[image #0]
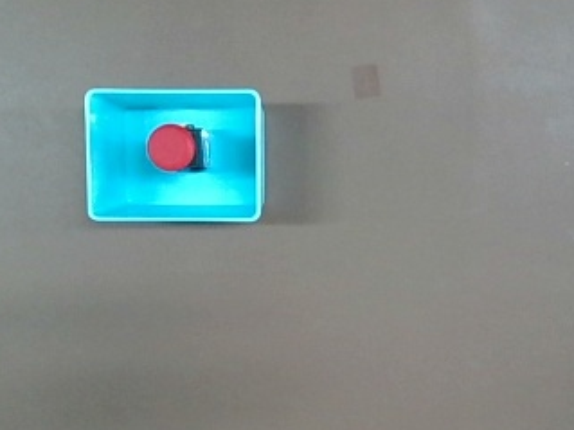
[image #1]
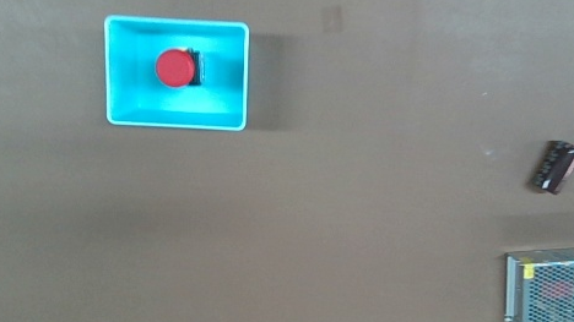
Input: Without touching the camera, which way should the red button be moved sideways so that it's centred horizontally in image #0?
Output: Right.
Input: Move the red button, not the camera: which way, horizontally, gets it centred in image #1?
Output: Right.
